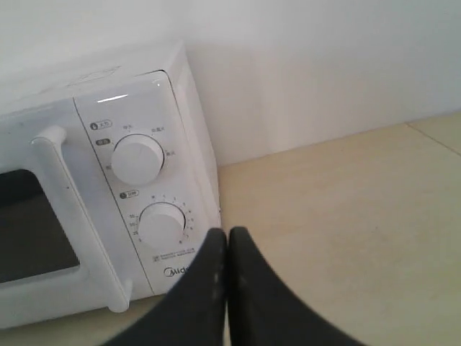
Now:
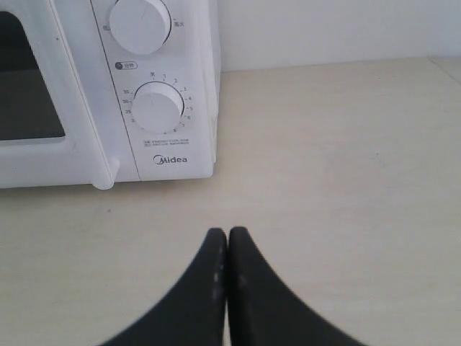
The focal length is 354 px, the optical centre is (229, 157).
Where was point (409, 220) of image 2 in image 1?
[418, 294]
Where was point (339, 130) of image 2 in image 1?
[335, 208]
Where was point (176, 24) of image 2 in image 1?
[168, 154]
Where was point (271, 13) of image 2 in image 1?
[253, 111]
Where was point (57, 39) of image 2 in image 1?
[68, 187]
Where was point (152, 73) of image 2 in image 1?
[153, 196]
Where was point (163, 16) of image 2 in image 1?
[156, 152]
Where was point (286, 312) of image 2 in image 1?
on the gripper
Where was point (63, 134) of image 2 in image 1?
[77, 263]
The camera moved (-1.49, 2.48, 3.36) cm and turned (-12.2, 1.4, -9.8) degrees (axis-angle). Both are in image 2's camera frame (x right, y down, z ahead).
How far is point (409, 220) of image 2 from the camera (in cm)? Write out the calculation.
Same point in image 1: (418, 294)
Lens distortion: small
Corrected for the turn = (418, 294) rotated by (12.2, -1.4, 9.8) degrees = (378, 239)
Shift in x = 378 − 409 = -31 px
Pixels from centre = 378 − 229 = 149 px
Depth = (focal length × move right − pixels from centre × move ahead) / shift = (354 × (-1.49) − 149 × 3.36) / (-31) = (-527.46 − 500.64) / (-31) = -1028.1 / (-31) = 33.2 cm
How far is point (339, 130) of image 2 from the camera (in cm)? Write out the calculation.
Same point in image 1: (335, 208)
Lens distortion: small
Corrected for the turn = (335, 208) rotated by (12.2, -1.4, 9.8) degrees = (321, 149)
Shift in y = 149 − 130 = 19 px
Pixels from centre = 149 − 157 = -8 px
Depth = (focal length × move down − pixels from centre × move ahead) / shift = (354 × 2.48 − (-8) × 3.36) / 19 = (877.92 − (-26.88)) / 19 = 904.8 / 19 = 47.6 cm
